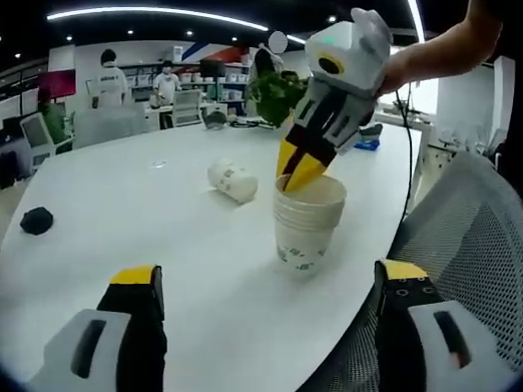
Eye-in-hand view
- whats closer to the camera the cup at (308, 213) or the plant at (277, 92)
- The cup.
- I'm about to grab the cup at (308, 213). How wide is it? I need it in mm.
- Approximately 60 millimeters.
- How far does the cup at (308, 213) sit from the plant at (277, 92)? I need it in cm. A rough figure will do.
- Approximately 73 centimeters.
